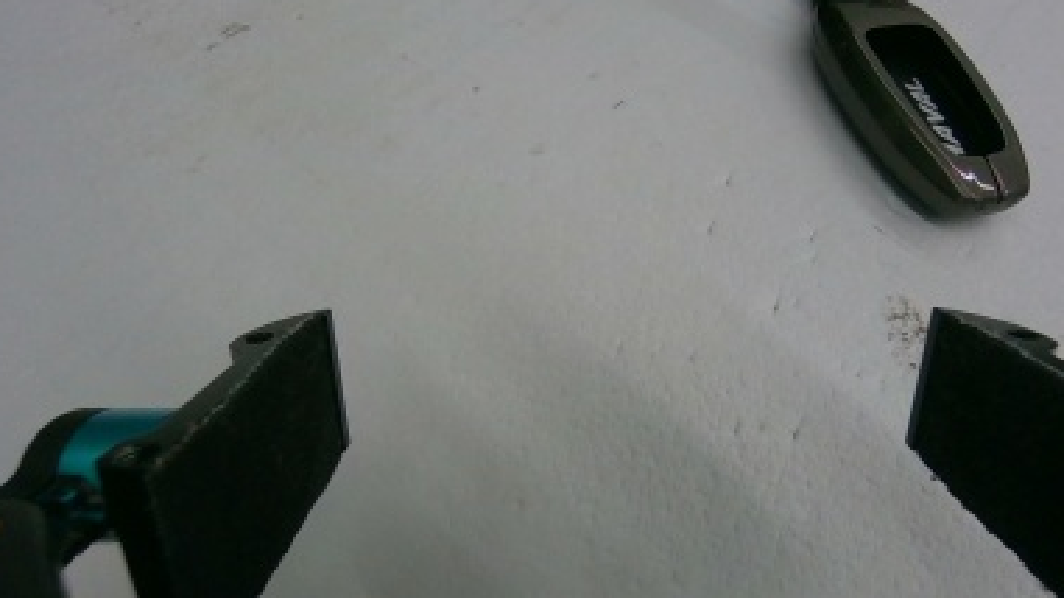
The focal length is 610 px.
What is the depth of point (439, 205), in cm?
16.4
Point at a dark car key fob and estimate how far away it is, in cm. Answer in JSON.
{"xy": [917, 99], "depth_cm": 18.5}
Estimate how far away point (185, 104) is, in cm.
17.7
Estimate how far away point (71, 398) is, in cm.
13.1
